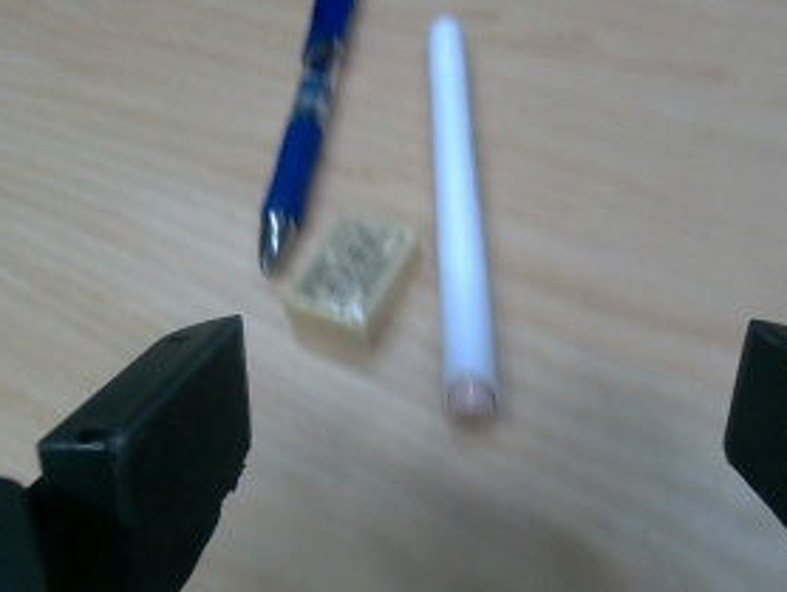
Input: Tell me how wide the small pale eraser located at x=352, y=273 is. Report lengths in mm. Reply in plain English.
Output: To fit around the small pale eraser located at x=352, y=273, the fingers should spread 24 mm.
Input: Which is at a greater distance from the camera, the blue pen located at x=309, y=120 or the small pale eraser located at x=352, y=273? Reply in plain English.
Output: Given the blue pen located at x=309, y=120 and the small pale eraser located at x=352, y=273, the farther one from the lens is the blue pen.
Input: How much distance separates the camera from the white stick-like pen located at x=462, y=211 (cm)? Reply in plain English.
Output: The camera is separated from the white stick-like pen located at x=462, y=211 by 16.7 cm.
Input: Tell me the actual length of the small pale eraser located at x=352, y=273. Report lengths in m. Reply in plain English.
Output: The overall length of the small pale eraser located at x=352, y=273 works out to 0.035 m.
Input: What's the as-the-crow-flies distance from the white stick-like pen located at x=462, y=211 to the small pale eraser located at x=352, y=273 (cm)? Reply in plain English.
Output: The distance of the white stick-like pen located at x=462, y=211 from the small pale eraser located at x=352, y=273 is about 3.6 cm.
